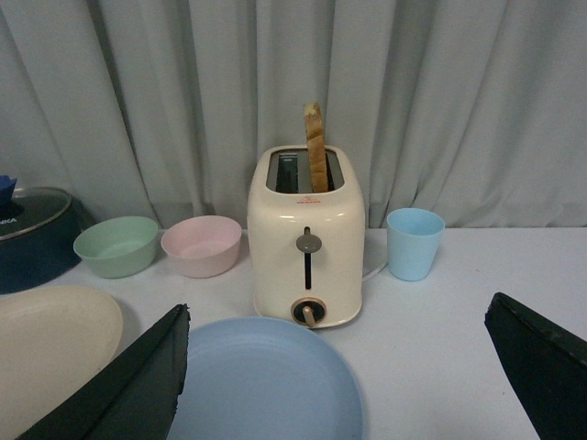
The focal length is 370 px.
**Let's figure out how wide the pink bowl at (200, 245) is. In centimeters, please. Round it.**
11

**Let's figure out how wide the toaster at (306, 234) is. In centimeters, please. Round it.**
12

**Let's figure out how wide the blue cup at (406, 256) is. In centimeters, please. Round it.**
7

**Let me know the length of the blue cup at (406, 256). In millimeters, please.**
100

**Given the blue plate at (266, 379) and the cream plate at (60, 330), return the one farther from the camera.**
cream plate

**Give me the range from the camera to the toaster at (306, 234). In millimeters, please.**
350

